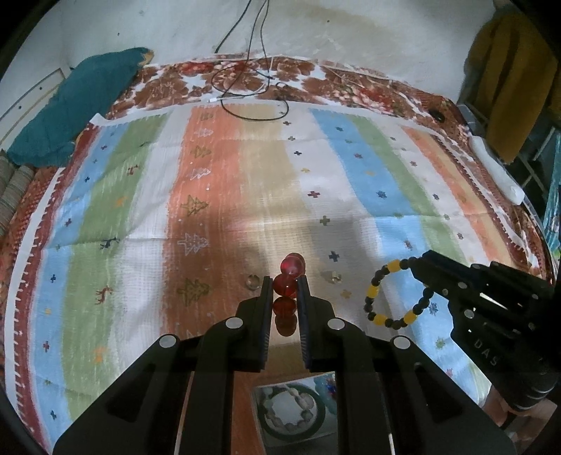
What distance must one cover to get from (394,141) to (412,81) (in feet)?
2.148

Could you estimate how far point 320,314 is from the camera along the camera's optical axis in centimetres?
8.3

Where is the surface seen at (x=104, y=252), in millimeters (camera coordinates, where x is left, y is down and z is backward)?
(262, 31, -232)

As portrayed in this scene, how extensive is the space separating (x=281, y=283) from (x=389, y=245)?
0.254 metres

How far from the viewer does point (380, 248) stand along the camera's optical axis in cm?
30.7

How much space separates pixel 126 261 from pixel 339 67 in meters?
0.973

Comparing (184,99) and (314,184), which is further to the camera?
(184,99)

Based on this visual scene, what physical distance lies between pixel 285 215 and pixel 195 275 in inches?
6.03

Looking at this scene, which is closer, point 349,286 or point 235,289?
point 235,289

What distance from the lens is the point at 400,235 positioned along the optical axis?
1.073 ft

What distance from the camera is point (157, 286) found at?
0.739 feet

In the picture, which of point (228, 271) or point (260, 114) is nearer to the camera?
point (228, 271)

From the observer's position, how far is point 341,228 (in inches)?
12.46

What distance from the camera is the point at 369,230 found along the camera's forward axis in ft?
1.053

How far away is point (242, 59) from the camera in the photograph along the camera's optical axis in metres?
0.626

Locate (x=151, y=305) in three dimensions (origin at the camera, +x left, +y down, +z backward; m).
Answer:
(0.157, 0.089, -0.210)

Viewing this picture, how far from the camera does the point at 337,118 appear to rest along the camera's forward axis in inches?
20.88

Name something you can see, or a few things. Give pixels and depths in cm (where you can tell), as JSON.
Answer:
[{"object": "teal pillow", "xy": [74, 104]}, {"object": "striped cloth", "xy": [210, 196], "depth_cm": 31.5}, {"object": "red bead bracelet", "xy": [284, 285]}, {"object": "white roll", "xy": [497, 171]}]
